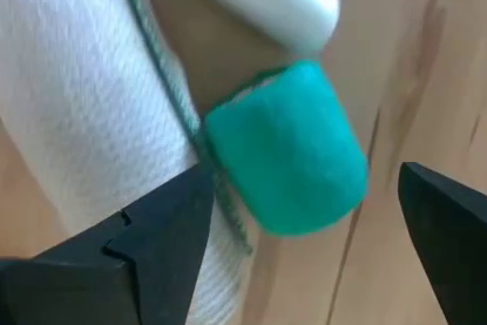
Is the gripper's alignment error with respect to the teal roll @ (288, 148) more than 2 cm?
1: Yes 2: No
2
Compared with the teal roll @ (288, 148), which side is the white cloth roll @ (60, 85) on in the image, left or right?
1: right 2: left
2
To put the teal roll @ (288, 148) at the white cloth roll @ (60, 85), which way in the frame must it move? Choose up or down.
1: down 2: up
2
